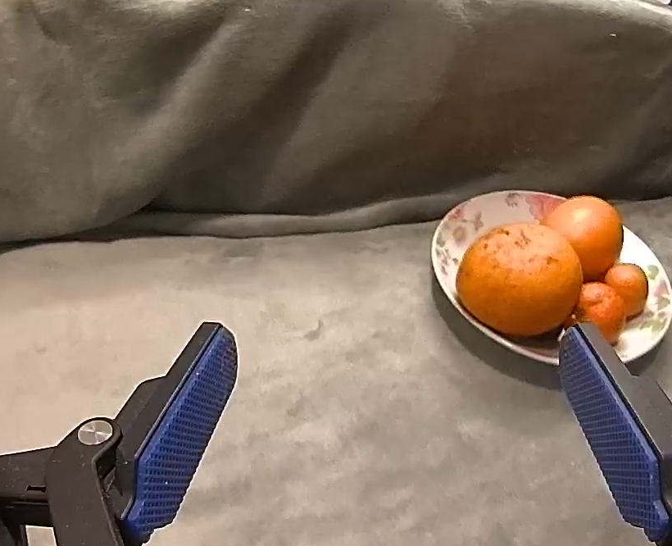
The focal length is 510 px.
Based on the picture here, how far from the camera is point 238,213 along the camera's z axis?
388mm

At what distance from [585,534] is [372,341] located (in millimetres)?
169

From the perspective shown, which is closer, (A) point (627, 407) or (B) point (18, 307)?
(A) point (627, 407)

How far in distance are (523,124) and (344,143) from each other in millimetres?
148

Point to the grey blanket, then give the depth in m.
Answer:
[285, 468], 0.243 m

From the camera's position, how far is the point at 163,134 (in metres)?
0.308

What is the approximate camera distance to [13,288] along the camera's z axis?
310 millimetres

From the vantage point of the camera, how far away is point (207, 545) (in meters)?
0.209

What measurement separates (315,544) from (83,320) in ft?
0.650

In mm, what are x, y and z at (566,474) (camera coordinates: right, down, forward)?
(118, 113, 235)

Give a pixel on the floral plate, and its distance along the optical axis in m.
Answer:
(651, 334), 0.276 m

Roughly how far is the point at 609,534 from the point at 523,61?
31.7cm

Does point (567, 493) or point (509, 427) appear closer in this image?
point (567, 493)

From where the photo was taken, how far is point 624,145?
1.304ft

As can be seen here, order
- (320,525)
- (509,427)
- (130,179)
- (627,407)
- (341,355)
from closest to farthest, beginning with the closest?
(627,407)
(320,525)
(509,427)
(341,355)
(130,179)

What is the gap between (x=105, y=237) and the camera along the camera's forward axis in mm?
358

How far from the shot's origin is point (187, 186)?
35.8cm

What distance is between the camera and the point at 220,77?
0.293 meters

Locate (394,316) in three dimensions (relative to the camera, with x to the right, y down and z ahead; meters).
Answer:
(0.037, 0.028, 0.324)
